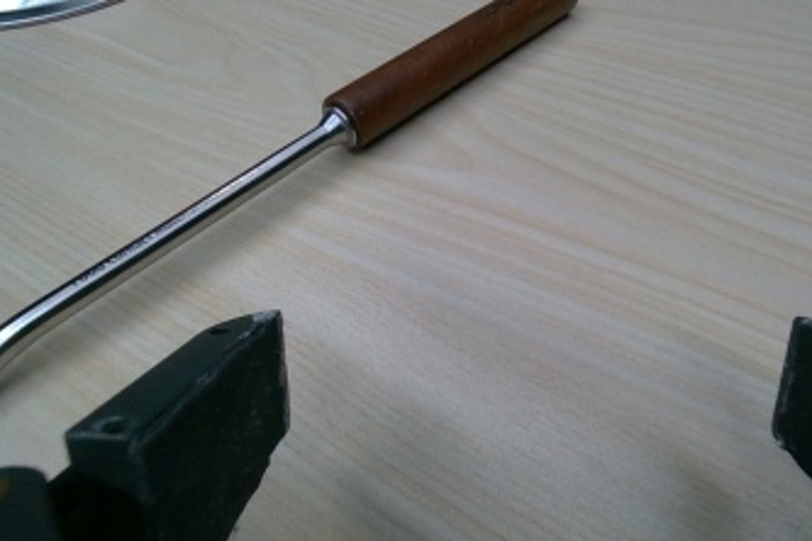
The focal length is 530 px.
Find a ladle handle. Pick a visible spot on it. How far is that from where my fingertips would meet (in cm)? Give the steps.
Where the fingertips would meet: pixel (518, 322), depth ≈ 11.2 cm
Ladle handle: pixel (381, 98), depth ≈ 16.7 cm
Ahead = object depth - fingertip depth = 16.7 - 11.2 = 5.5 cm
Right of the fingertips ≈ -3.9 cm
Down from the fingertips ≈ -6.8 cm
Total distance = √(ahead² + right² + down²) = √(5.5² + (-3.9)² + (-6.8)²) = 9.6 cm
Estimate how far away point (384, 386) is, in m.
0.12
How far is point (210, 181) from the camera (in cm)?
16.2
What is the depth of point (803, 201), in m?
0.16
